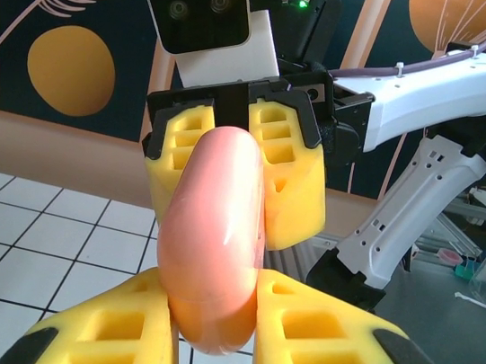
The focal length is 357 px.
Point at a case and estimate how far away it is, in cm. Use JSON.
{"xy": [212, 221], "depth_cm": 7.2}
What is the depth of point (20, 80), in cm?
71.8
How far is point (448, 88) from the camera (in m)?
0.325
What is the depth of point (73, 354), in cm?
5.6
